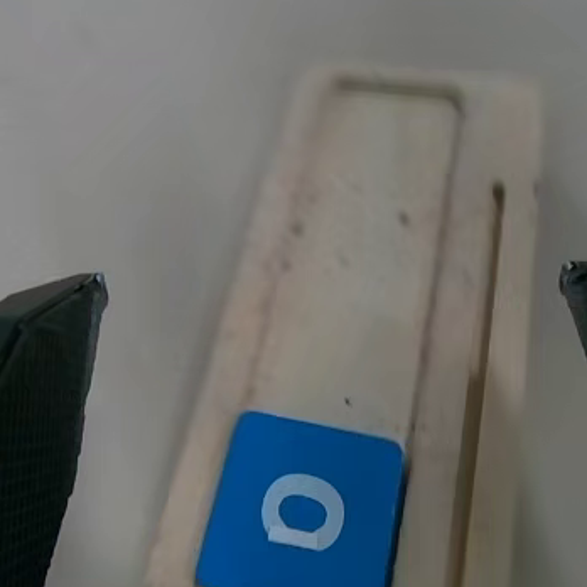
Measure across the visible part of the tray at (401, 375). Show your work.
Actual span ≈ 6.1 cm
Endpoints: (211, 359), (525, 386)
Span in the image = √((525 - 211)² + (386 - 359)²) = 315 px
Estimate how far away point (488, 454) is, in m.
0.117
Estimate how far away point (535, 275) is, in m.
0.136
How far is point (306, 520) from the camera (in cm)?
11.1
